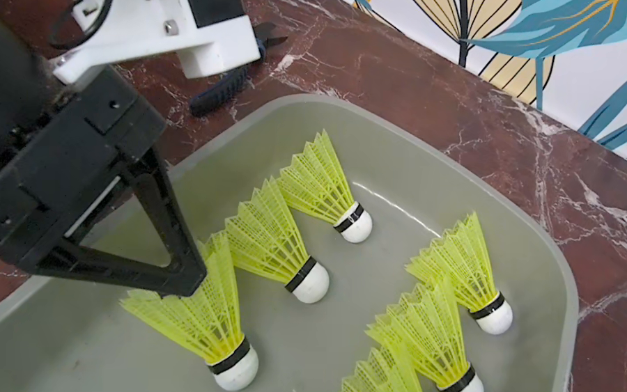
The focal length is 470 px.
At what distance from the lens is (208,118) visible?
42.4 cm

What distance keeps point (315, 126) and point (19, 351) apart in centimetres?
23.2

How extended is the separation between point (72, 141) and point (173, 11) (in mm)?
81

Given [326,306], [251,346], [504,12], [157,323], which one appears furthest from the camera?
[504,12]

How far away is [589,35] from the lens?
1.636 feet

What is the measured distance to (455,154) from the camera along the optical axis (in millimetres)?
459

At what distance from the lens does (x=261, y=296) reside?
0.326 m

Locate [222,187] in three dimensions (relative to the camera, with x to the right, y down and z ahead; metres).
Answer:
(-0.062, -0.006, 0.341)

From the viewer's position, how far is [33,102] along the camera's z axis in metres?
0.174

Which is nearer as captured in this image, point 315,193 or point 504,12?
point 315,193

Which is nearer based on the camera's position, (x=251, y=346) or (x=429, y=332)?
(x=429, y=332)

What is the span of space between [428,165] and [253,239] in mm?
149

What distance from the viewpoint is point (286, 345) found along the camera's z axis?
309 mm

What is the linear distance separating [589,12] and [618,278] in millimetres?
276

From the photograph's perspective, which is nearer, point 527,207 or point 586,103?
point 527,207

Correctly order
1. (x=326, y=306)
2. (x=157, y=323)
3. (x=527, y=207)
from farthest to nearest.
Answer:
(x=527, y=207), (x=326, y=306), (x=157, y=323)

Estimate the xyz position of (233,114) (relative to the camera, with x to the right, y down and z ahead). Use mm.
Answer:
(-71, -70, 434)

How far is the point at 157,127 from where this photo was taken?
0.586 ft

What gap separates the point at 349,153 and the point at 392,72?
0.582 feet

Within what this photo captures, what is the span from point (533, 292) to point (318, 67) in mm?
301

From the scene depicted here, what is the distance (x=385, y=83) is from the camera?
0.509 m

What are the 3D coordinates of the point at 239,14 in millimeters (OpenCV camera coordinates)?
(-34, -81, 226)

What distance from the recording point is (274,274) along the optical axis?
315 millimetres
